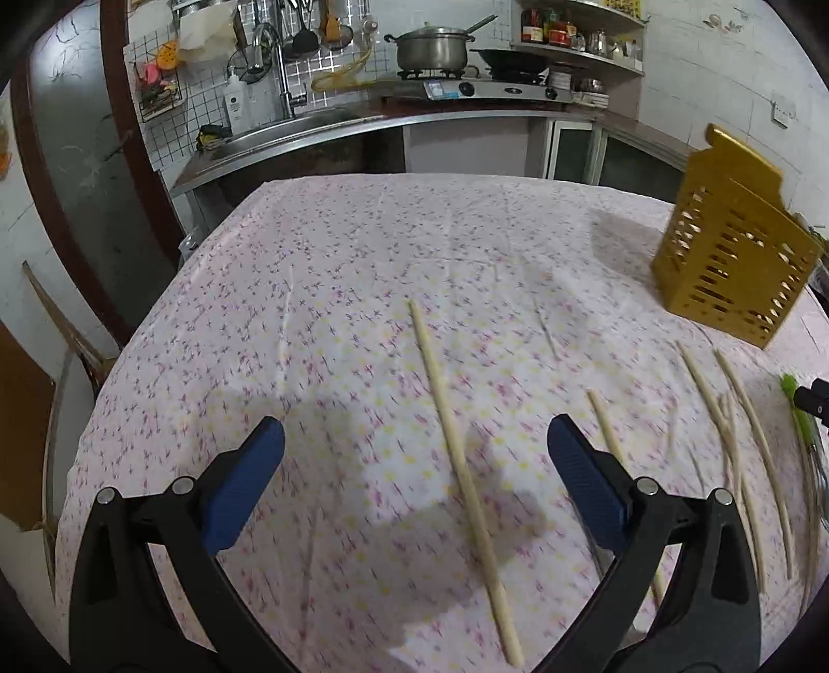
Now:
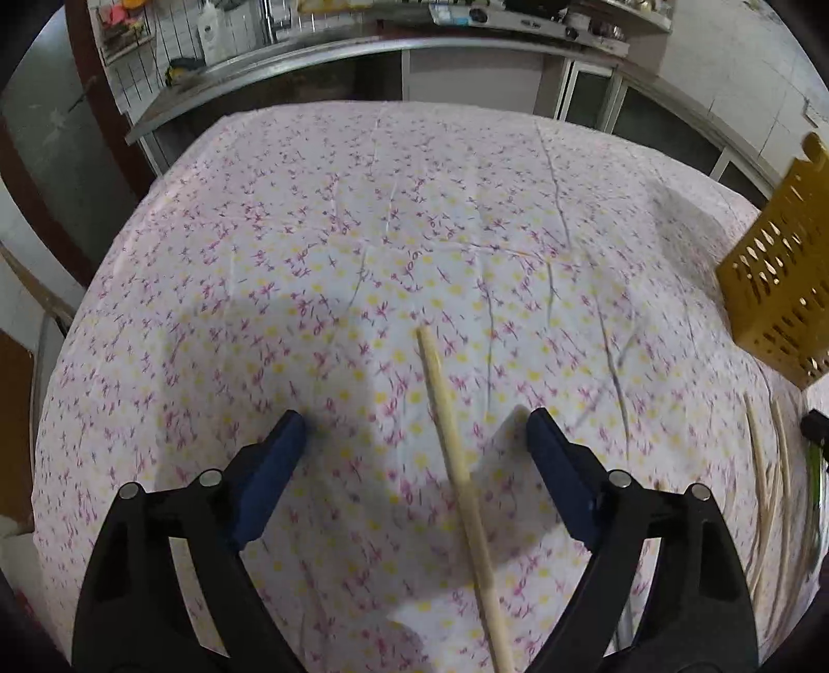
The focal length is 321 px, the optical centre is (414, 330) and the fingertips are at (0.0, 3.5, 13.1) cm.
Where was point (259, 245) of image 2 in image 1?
[310, 263]
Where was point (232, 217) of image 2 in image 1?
[288, 247]
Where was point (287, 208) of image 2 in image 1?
[326, 243]
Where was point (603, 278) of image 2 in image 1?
[533, 270]
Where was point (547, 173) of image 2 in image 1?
[503, 214]
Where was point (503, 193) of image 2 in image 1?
[468, 229]
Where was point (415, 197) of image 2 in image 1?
[409, 235]
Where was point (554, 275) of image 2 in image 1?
[498, 271]
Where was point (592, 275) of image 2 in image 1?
[526, 269]
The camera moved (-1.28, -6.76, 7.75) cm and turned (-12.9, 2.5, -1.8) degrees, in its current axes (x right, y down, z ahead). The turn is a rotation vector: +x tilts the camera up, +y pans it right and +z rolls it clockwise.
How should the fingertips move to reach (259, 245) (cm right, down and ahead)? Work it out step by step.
In image 1: (310, 263)
Lens distortion: large, but it mostly cancels out here
With the camera's turn undone = (310, 263) rotated by (12.9, -2.5, 1.8) degrees = (289, 177)
Shift in y = 177 - 245 = -68 px
Pixels from centre = 177 - 330 = -153 px
Depth = (focal length * move down - pixels from centre * move ahead) / shift = (321 * (-6.76) - (-153) * 7.75) / (-68) = (-2169.96 - (-1185.75)) / (-68) = -984.21 / (-68) = 14.5 cm
Right of the camera ~ -7.9 cm
Down from the camera ~ -4.3 cm
From the fingertips = (right, down, depth) - fingertips = (-7.9, -4.3, 14.5) - (0.0, 3.5, 13.1) = (-7.9, -7.8, 1.4) cm
Is that point where the fingertips would close? no
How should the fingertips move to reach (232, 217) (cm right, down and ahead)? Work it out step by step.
In image 1: (288, 247)
Lens distortion: too large to triangulate
Depth ~ 16.6 cm
Right of the camera ~ -11.2 cm
Down from the camera ~ -7.0 cm
From the fingertips = (right, down, depth) - fingertips = (-11.2, -7.0, 16.6) - (0.0, 3.5, 13.1) = (-11.2, -10.5, 3.5) cm
Is that point where the fingertips would close? no
